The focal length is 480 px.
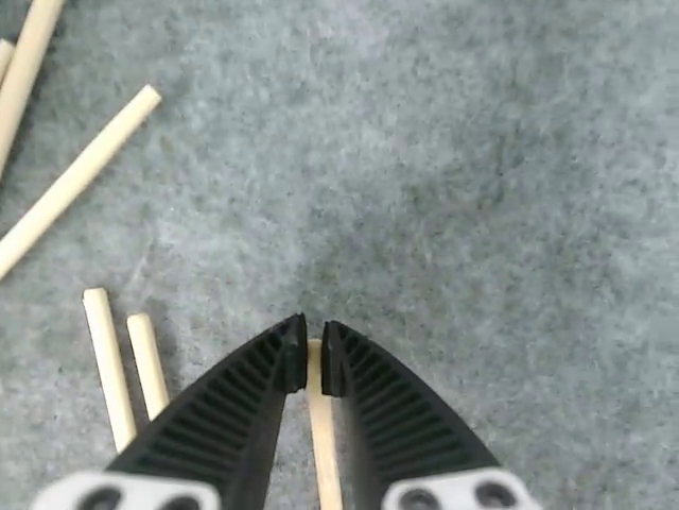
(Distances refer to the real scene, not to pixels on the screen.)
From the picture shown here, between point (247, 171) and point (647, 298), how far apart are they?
121 millimetres

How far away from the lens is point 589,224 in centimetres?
13.8

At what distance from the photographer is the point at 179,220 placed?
0.131m

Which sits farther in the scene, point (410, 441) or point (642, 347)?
point (642, 347)

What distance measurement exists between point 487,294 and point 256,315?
6.6 cm

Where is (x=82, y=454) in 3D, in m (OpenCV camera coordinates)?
(-0.074, 0.055, 0.133)

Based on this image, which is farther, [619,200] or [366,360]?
[619,200]

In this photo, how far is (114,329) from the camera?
0.433 feet

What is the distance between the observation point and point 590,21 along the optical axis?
0.136 meters

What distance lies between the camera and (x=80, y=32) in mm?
127

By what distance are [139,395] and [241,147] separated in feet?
0.244

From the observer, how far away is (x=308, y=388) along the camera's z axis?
0.135 meters

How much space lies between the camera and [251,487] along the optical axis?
3.39 inches

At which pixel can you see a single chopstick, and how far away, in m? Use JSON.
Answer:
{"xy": [321, 426], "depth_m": 0.136}

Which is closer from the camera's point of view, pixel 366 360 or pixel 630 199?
pixel 366 360

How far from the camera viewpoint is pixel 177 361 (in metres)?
0.133

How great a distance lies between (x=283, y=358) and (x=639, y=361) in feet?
0.344

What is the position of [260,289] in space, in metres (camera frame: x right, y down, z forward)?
(-0.025, 0.010, 0.133)
